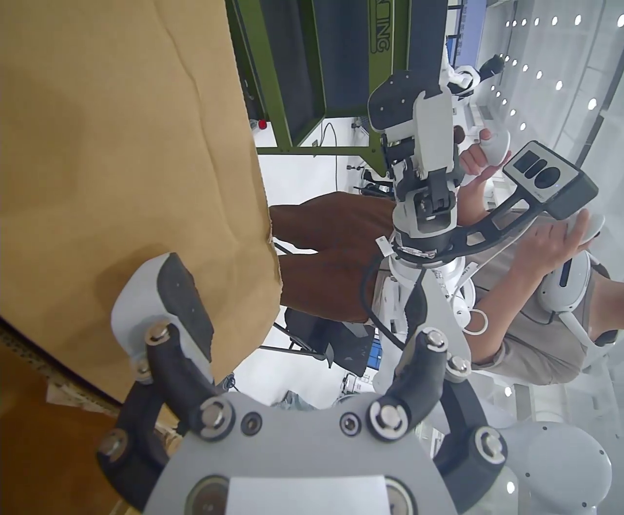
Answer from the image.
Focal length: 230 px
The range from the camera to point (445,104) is 130 mm.
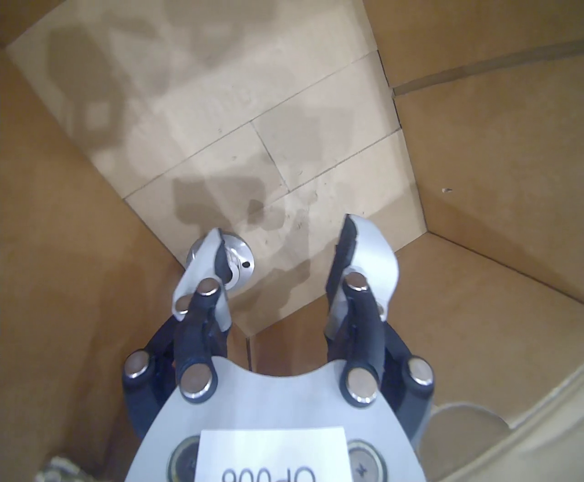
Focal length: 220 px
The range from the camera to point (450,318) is 152 mm.
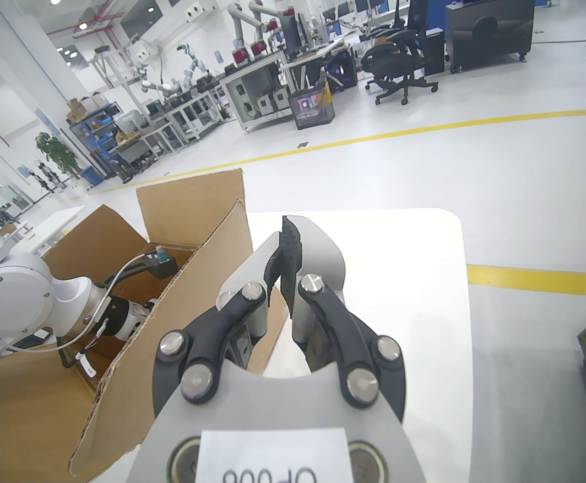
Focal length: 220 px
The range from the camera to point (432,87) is 2262 mm.
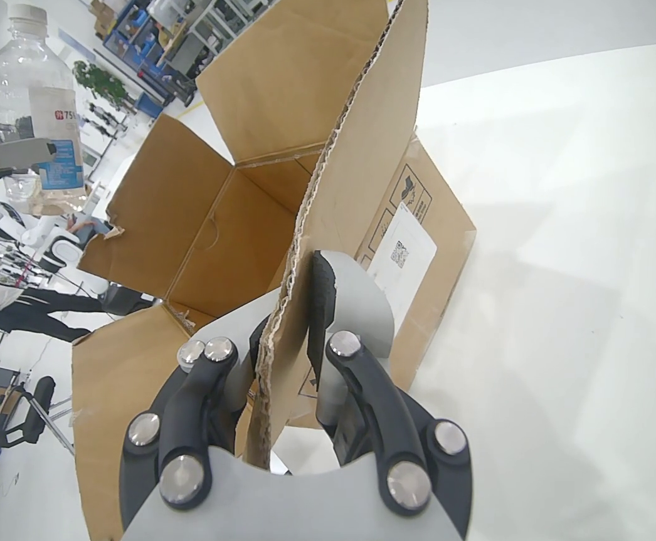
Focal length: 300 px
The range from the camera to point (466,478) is 63 mm.
